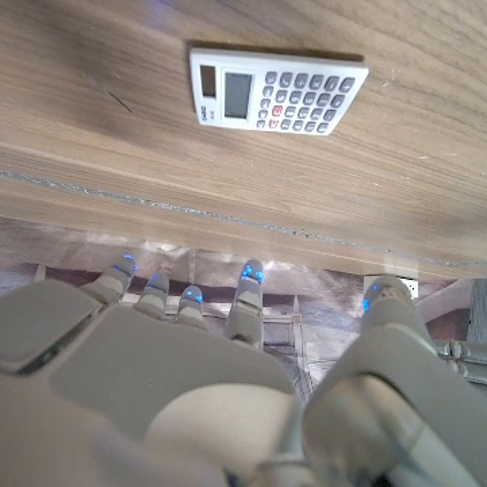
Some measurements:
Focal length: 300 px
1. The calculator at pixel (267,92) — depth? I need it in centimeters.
15.9 centimeters
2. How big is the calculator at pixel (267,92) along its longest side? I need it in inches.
3.3 inches
